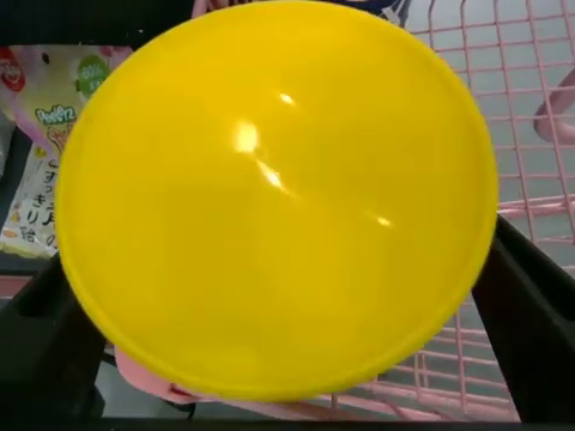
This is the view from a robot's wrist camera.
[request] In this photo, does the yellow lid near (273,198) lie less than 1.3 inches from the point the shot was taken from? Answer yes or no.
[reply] no
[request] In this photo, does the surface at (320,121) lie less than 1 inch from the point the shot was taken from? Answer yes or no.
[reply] no
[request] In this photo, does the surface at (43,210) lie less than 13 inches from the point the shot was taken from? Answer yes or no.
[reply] no
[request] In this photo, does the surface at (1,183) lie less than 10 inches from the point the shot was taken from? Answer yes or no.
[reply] no
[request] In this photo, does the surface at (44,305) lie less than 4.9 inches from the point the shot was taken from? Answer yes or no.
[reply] yes
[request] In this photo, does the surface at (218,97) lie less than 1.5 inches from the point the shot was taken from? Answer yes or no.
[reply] no
